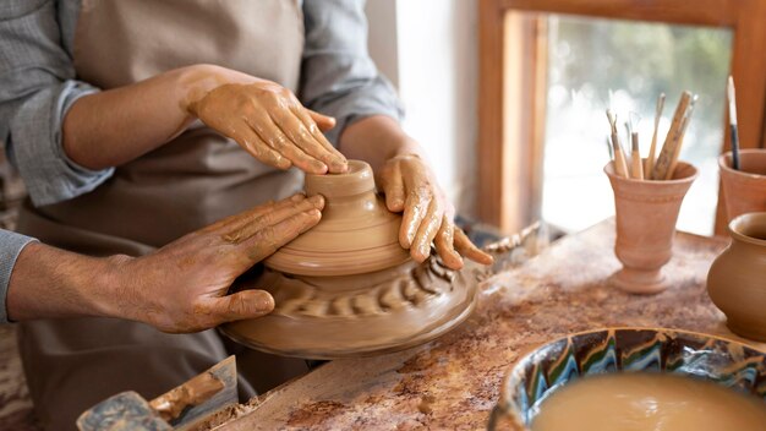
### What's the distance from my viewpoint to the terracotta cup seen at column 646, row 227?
123.7 cm

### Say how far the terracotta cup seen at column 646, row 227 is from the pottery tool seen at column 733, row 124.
14.3 cm

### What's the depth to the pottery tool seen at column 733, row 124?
125.5 cm

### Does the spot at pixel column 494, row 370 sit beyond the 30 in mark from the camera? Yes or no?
yes

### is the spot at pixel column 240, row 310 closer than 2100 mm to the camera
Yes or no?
yes

